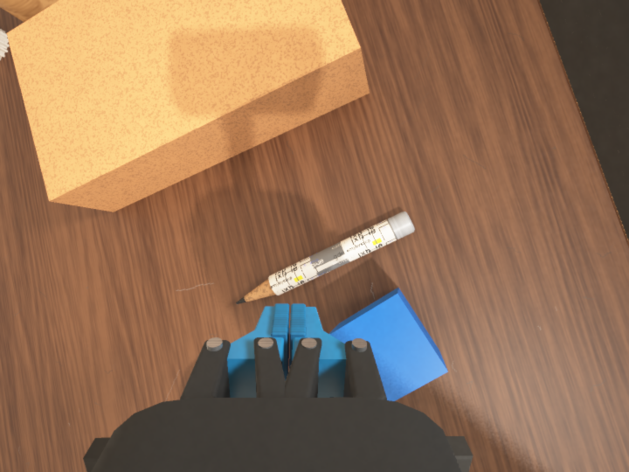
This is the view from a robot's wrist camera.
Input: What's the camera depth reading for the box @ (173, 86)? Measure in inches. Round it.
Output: around 8 in
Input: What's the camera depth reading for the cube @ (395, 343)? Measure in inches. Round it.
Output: around 7 in
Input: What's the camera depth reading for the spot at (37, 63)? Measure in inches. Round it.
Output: around 9 in
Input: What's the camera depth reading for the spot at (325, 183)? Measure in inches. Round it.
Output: around 10 in
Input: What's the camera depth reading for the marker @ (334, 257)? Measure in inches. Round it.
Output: around 9 in
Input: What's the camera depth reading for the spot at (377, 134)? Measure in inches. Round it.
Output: around 9 in
